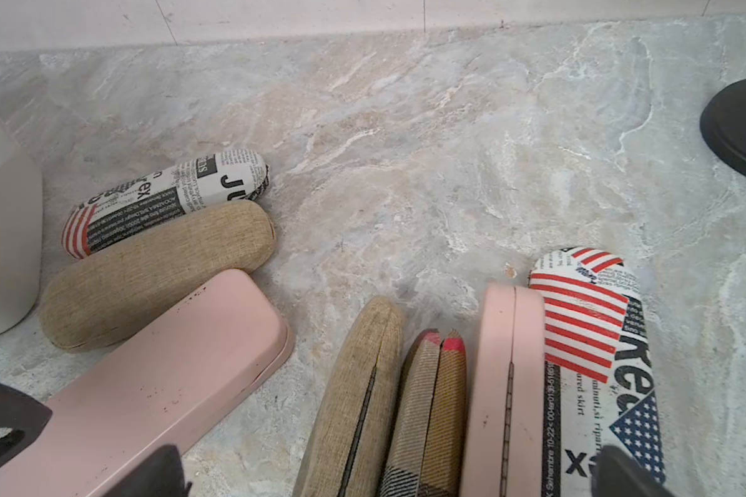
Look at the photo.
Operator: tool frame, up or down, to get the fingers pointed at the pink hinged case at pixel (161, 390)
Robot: It's down in the gripper's frame.
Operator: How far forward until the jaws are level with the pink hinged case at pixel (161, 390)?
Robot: The pink hinged case at pixel (161, 390): 11.4 cm.
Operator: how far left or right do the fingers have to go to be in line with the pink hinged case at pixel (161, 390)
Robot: That's 12.9 cm to the left.
